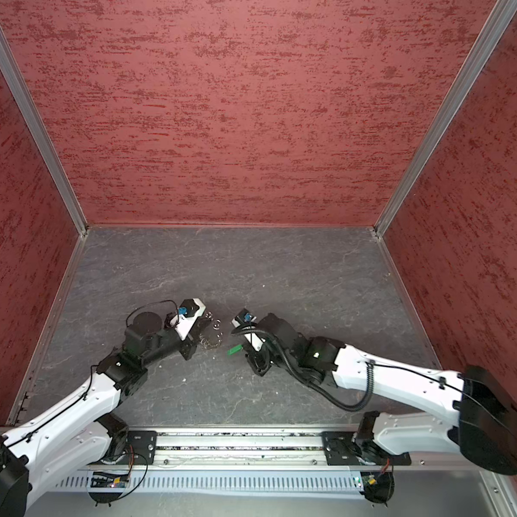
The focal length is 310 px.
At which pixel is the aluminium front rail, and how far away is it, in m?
(309, 446), 0.766 m
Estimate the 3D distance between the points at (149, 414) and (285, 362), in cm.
42.2
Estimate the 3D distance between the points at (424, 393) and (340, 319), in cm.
53.4
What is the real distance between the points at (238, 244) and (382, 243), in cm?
59.6
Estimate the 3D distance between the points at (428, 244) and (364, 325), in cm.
33.7
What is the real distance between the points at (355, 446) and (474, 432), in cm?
38.0
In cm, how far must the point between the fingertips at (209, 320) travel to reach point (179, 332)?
10.4
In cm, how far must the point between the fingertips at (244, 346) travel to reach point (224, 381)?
13.0
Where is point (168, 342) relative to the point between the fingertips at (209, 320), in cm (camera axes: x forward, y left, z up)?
-10.3, 8.6, -2.7
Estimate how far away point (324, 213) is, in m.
1.22
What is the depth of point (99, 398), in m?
0.54
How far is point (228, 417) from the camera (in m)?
0.80
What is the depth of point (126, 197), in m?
1.17
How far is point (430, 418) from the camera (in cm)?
53.4
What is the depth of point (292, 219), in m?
1.25
